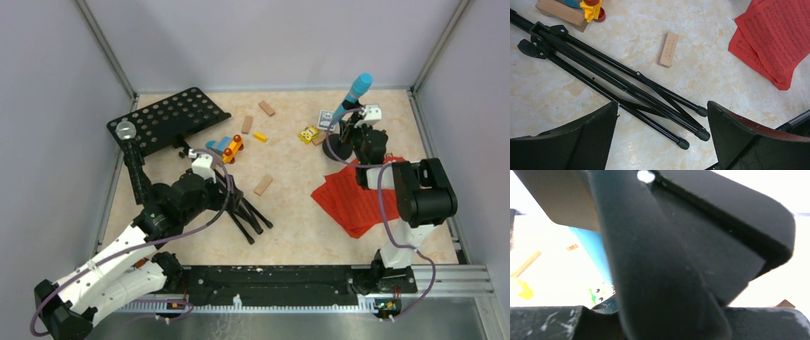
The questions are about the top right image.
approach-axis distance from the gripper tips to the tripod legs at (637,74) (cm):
11.7
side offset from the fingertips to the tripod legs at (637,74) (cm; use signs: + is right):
-4.6
